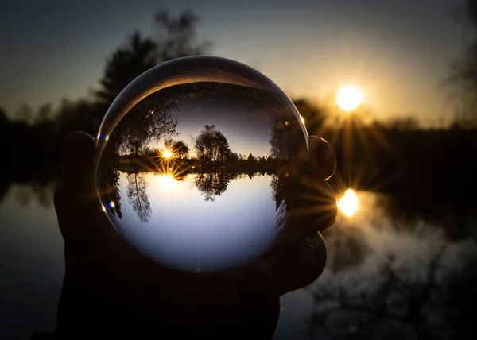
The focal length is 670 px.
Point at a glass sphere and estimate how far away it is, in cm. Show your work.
Pixel: (200, 163)
Edge pixels: (167, 266), (232, 61)
Size in pixels = sqrt((232 - 167)^2 + (266 - 61)^2) = 215 px
Real size ≈ 8.0 cm
Depth = focal length * real size / size in pixels = 670 * 8.0 / 215 = 24.9 cm
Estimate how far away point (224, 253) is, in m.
0.251
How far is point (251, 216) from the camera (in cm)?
24.7
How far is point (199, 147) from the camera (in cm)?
24.3
